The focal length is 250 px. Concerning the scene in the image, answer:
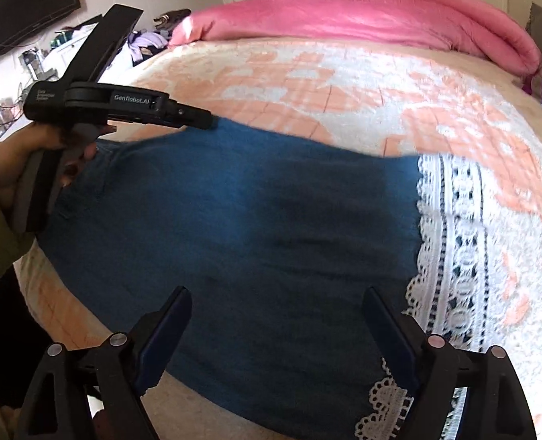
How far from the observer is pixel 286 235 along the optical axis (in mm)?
158

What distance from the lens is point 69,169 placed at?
16.1 cm

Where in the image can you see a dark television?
(30, 7)

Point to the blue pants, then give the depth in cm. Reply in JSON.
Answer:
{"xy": [255, 232], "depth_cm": 16.3}

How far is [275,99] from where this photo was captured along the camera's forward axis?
0.302 meters

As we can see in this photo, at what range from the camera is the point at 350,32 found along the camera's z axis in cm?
57.3

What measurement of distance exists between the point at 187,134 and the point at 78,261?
174 millimetres

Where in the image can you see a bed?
(476, 275)

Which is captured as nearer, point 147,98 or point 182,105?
point 147,98

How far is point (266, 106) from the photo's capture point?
0.962 feet

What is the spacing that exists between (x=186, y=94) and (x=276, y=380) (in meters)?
0.426

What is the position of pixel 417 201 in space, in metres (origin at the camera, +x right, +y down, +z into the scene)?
(0.102, -0.014, 0.150)

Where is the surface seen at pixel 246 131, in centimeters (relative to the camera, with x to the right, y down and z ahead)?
(-2.5, -8.9, 23.7)

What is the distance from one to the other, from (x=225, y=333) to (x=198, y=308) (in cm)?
2.4

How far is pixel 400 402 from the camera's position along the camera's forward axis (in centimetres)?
8.4

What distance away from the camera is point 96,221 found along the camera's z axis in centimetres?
19.6

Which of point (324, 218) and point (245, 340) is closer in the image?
point (245, 340)

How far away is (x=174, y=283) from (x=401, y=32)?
2.939 ft

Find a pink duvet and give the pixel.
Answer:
(355, 19)

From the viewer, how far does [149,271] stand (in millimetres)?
157
